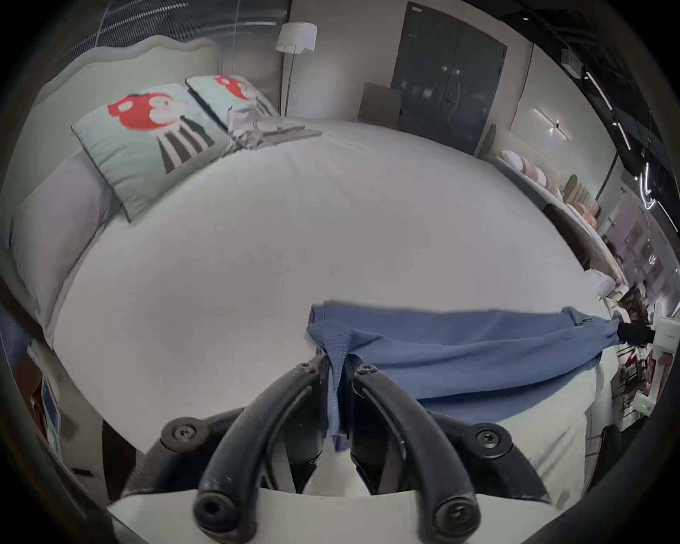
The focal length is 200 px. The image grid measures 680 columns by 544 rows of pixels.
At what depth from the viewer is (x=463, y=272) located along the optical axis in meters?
0.28

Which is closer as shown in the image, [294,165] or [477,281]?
[477,281]

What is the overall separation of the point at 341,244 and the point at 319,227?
4.9 centimetres

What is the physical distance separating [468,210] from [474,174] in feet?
1.59

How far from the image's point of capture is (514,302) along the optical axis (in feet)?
0.83

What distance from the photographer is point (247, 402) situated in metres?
0.14

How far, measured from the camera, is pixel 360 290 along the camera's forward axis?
0.23 meters

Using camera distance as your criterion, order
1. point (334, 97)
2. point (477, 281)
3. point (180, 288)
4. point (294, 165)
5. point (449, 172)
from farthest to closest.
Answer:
1. point (334, 97)
2. point (449, 172)
3. point (294, 165)
4. point (477, 281)
5. point (180, 288)

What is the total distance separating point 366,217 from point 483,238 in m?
0.26

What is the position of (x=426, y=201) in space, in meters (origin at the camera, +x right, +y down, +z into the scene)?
(0.190, -0.155, 0.404)

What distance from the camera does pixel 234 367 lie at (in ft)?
0.52

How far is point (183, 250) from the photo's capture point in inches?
9.30

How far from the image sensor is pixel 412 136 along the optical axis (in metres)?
0.98

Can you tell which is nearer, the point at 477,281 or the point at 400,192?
the point at 477,281

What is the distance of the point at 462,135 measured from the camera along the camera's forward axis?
2.10 metres

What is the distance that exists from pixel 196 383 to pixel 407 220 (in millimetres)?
380

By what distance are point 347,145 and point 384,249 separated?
0.52 meters

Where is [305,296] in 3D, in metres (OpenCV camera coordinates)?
(-0.038, 0.027, 0.219)

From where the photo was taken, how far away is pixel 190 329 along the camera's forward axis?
0.17m

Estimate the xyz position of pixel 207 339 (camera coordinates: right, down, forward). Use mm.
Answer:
(-134, 69, 169)

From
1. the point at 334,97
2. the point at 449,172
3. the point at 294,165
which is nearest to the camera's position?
the point at 294,165

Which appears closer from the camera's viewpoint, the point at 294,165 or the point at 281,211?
the point at 281,211

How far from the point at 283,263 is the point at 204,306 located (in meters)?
0.11
